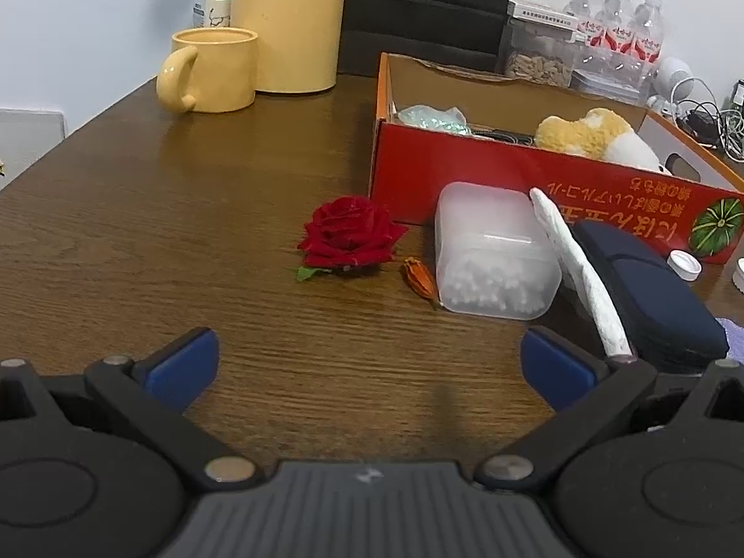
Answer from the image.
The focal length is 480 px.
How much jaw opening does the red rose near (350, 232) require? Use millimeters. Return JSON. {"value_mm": 56}
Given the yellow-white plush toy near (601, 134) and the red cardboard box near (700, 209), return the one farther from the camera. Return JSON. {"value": "yellow-white plush toy"}
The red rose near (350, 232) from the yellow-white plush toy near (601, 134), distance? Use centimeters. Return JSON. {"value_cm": 27.9}
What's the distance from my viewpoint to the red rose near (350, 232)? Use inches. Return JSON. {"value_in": 10.1}
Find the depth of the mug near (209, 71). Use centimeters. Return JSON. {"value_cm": 44.6}
